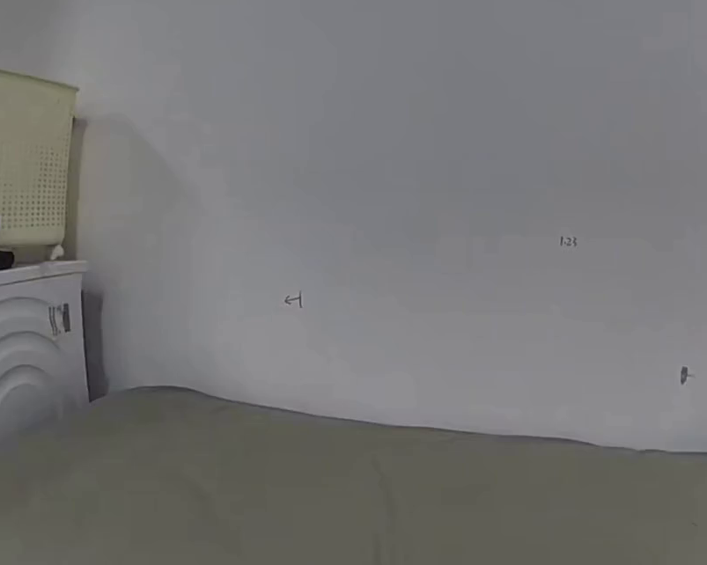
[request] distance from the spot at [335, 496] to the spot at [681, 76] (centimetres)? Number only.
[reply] 119.9
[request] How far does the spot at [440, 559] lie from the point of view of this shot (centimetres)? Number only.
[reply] 57.1
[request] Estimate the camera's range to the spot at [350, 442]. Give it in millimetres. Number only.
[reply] 983
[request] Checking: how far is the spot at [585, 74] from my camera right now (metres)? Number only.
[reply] 1.036
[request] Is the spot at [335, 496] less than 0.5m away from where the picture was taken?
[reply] No
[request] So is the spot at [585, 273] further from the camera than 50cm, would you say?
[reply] Yes
